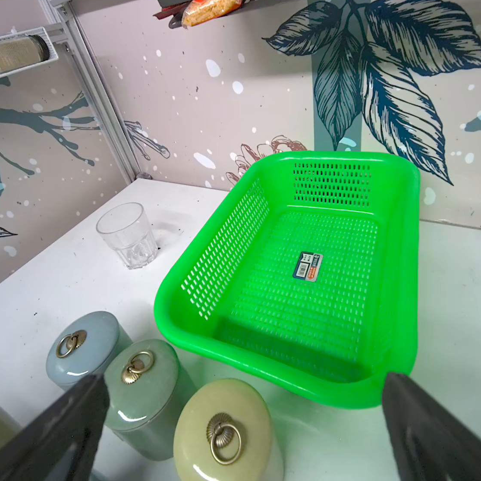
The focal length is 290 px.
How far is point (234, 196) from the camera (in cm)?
46.1
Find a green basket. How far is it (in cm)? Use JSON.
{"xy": [322, 337], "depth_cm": 35.6}
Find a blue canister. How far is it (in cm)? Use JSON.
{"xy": [92, 341], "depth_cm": 31.2}
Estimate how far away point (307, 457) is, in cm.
27.4
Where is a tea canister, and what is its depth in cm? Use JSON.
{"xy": [150, 384], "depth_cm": 26.3}
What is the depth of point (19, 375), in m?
0.410
